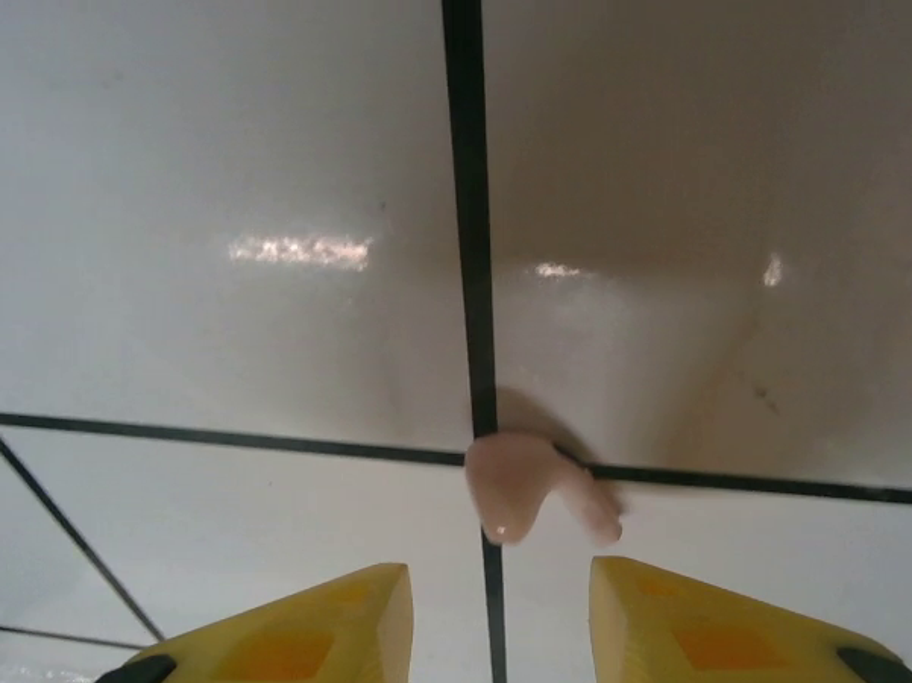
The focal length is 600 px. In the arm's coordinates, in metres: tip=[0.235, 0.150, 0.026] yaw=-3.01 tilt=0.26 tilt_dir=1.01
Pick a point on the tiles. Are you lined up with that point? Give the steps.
Tiles: at (228, 152)
Where the gripper would land: (513, 501)
Offset right in the image: about -0.034 m
Offset up in the image: about 0.062 m
Image right, in the arm's axes = (cos(yaw), sin(yaw)) = (cos(-3.01), sin(-3.01)) = (-0.991, -0.131)
Image up, in the arm's axes = (-sin(yaw), cos(yaw)) = (0.131, -0.991)
Move = offset right * image right + offset up * image up = -0.034 * (-0.991, -0.131) + 0.062 * (0.131, -0.991) = (0.042, -0.057) m
Target = tip + move = (0.235, 0.150) + (0.042, -0.057) = (0.277, 0.093) m
Length of the move = sqrt(0.042^2 + (-0.057)^2) = 0.071 m
Lined up (within 0.02 m)? 0.071 >= 0.02, so no
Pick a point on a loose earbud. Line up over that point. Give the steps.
Loose earbud: at (524, 483)
Where the gripper would land: (513, 501)
Offset right in the image: about 0.003 m
Offset up in the image: about 0.016 m
Image right, in the arm's axes = (cos(yaw), sin(yaw)) = (cos(-3.01), sin(-3.01)) = (-0.991, -0.131)
Image up, in the arm's axes = (-sin(yaw), cos(yaw)) = (0.131, -0.991)
Move = offset right * image right + offset up * image up = 0.003 * (-0.991, -0.131) + 0.016 * (0.131, -0.991) = (-0.001, -0.016) m
Target = tip + move = (0.235, 0.150) + (-0.001, -0.016) = (0.234, 0.134) m
Length of the move = sqrt((-0.001)^2 + (-0.016)^2) = 0.016 m
Lined up before the move (within 0.02 m)? 0.016 < 0.02, so yes
